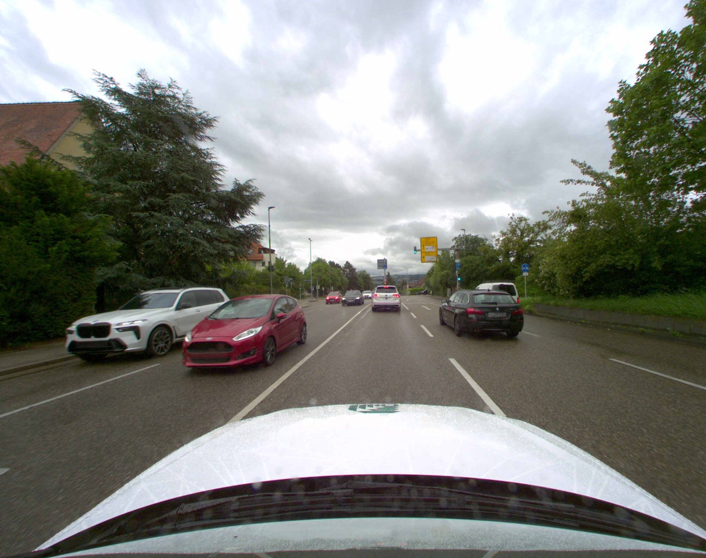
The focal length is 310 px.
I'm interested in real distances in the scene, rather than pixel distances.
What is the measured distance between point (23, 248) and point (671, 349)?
681 inches

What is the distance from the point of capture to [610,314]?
37.1 ft

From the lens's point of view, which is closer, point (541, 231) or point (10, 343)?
point (10, 343)

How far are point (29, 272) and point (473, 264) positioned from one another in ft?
108

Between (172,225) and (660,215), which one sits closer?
(660,215)

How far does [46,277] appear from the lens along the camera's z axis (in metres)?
9.72

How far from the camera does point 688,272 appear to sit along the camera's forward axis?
10.7 meters

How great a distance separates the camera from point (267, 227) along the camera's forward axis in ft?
81.1

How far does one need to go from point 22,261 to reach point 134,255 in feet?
35.0

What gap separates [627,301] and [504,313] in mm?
6382

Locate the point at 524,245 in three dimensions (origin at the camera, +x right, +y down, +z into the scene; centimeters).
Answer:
(1822, -351, 3168)

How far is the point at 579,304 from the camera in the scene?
13426 millimetres

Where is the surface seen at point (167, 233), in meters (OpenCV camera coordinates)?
(-10.14, -2.44, 17.57)

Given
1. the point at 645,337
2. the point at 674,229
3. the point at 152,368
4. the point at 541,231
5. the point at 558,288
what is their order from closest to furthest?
the point at 152,368 → the point at 645,337 → the point at 674,229 → the point at 558,288 → the point at 541,231

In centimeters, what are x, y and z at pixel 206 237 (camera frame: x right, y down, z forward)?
(-890, -248, 1941)

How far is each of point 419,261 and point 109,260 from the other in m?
29.9

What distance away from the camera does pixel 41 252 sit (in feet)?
32.7

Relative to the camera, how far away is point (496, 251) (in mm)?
32858

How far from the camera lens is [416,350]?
7358mm

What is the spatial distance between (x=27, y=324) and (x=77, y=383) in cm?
603

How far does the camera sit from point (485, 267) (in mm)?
32951

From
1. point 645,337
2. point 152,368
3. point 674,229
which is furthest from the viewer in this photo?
point 674,229
